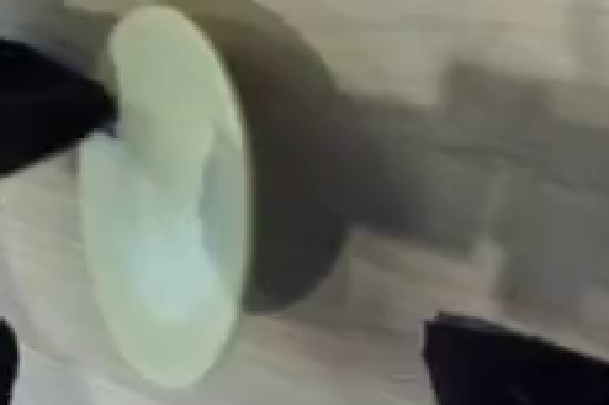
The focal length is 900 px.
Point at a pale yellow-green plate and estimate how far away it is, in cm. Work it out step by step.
Position in the image: (166, 174)
Opposite edges: (155, 5), (177, 385)
Size in the image = √((177 - 155)² + (385 - 5)²) = 381 px
Physical size ≈ 11.4 cm
Depth = focal length · physical size / size in the image = 900 · 11.4 / 381 = 26.9 cm
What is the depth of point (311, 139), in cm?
26.9
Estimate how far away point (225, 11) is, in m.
0.268
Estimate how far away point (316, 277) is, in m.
0.290
